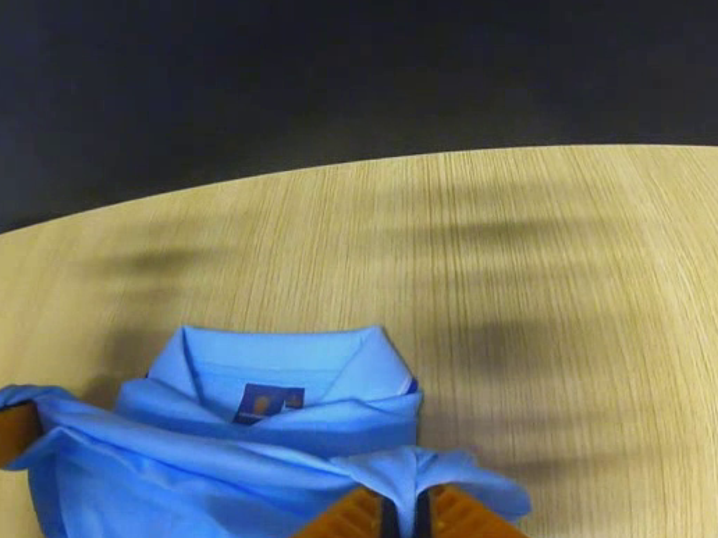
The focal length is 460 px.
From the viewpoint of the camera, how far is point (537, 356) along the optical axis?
228mm

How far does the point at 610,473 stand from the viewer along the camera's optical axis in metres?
0.174

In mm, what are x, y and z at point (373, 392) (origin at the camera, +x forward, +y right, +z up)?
(229, 7, -75)

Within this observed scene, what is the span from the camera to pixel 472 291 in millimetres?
266

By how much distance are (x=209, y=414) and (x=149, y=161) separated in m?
0.246

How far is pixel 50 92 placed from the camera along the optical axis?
251mm

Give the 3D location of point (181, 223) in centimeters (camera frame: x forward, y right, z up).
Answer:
(37.0, -15.7, 4.7)

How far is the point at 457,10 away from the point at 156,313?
30.9 cm

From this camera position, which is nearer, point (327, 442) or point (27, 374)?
point (327, 442)

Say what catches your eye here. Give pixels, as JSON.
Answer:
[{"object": "shirt", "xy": [171, 487]}]

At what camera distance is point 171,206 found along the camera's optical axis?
389 millimetres

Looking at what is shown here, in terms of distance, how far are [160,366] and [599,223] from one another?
1.041 ft

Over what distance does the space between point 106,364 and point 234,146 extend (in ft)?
0.708

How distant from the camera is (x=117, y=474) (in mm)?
189

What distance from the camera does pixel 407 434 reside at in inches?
8.32

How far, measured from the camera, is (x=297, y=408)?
237mm

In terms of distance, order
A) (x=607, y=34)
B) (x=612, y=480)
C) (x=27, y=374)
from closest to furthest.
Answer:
(x=612, y=480) < (x=607, y=34) < (x=27, y=374)

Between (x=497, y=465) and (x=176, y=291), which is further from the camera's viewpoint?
(x=176, y=291)
